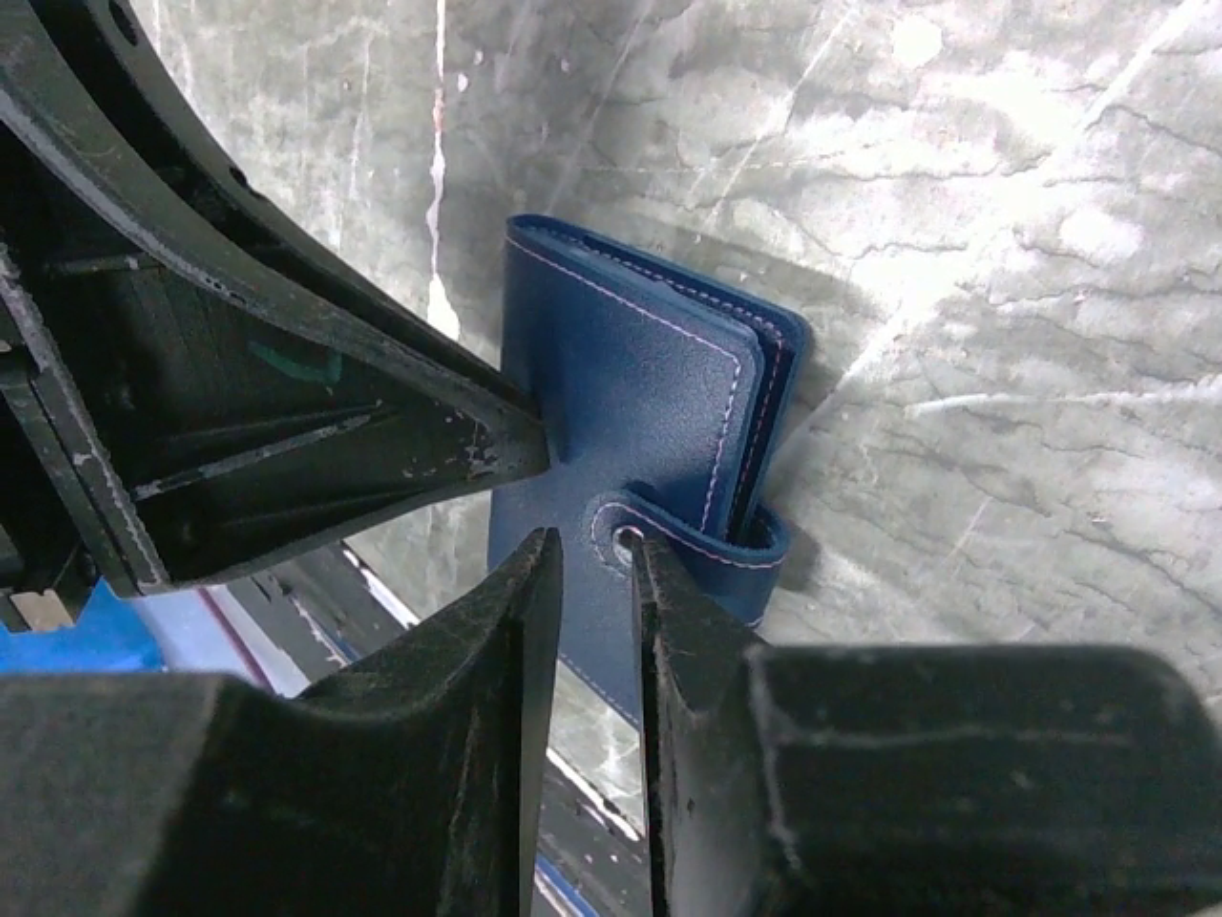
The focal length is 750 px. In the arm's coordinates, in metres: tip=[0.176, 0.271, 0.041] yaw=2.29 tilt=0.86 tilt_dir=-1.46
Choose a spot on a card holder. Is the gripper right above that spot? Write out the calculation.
Card holder: pixel (659, 371)
Spot straight below the gripper: (631, 526)
Gap right in the image: about 0.003 m
Gap up in the image: about 0.033 m
Image right, in the arm's axes = (cos(yaw), sin(yaw)) = (cos(2.29), sin(2.29)) = (-0.659, 0.752)
Image up, in the arm's axes = (-sin(yaw), cos(yaw)) = (-0.752, -0.659)
Move = gap right * image right + gap up * image up = 0.003 * (-0.659, 0.752) + 0.033 * (-0.752, -0.659) = (-0.027, -0.019) m
Goal = tip + move = (0.176, 0.271) + (-0.027, -0.019) = (0.149, 0.252) m
Distance to move = sqrt((-0.027)^2 + (-0.019)^2) = 0.033 m
Lined up (within 0.02 m)? 0.033 >= 0.02, so no
